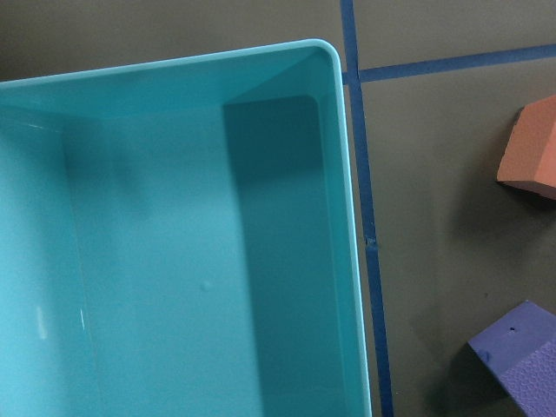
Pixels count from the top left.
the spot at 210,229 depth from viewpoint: 34.0 cm
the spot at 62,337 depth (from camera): 33.2 cm
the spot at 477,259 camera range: 32.6 cm
